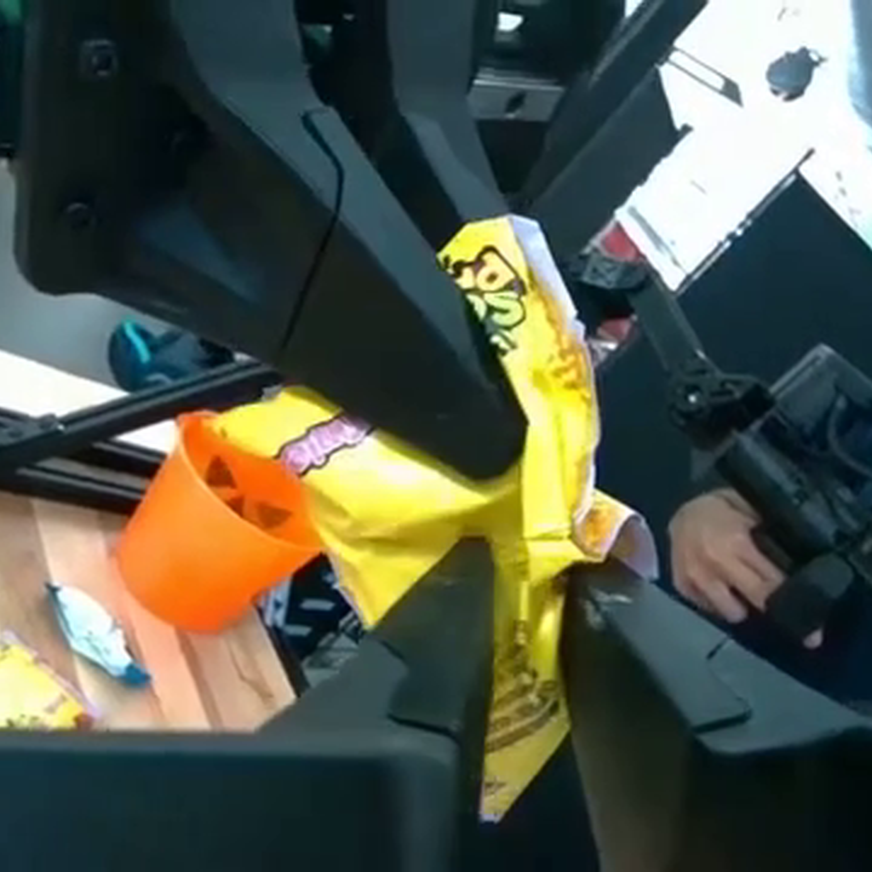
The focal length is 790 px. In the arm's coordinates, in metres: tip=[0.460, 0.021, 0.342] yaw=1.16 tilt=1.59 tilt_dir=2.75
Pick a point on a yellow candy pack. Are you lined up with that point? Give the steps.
Yellow candy pack: pixel (393, 507)
Spot straight below the gripper: (533, 579)
Offset right in the picture ~ -0.021 m
Offset up in the picture ~ 0.004 m
Picture right, in the arm's axes = (cos(yaw), sin(yaw)) = (cos(1.16), sin(1.16)) = (0.399, 0.917)
Picture up, in the arm's axes = (-sin(yaw), cos(yaw)) = (-0.917, 0.399)
Move = offset right * picture right + offset up * picture up = -0.021 * (0.399, 0.917) + 0.004 * (-0.917, 0.399) = (-0.012, -0.018) m
Goal = tip + move = (0.460, 0.021) + (-0.012, -0.018) = (0.448, 0.003) m
Distance to move = sqrt((-0.012)**2 + (-0.018)**2) = 0.022 m
Lined up (within 0.02 m)? 0.022 >= 0.02, so no
